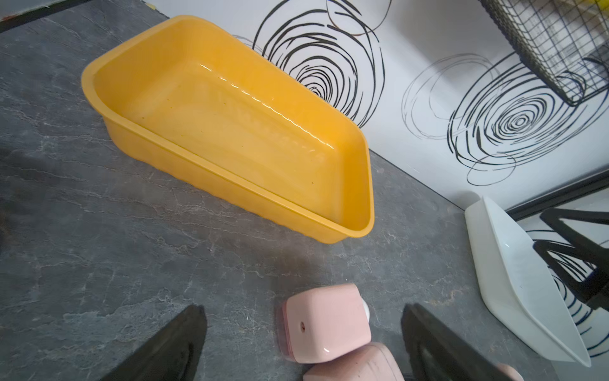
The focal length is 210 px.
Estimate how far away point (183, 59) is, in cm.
34.2
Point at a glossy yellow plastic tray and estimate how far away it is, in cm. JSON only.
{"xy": [201, 110], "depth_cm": 32.6}
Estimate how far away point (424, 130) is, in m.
0.559
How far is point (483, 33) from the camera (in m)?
0.411
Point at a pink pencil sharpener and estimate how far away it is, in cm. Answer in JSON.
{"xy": [322, 318], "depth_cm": 18.5}
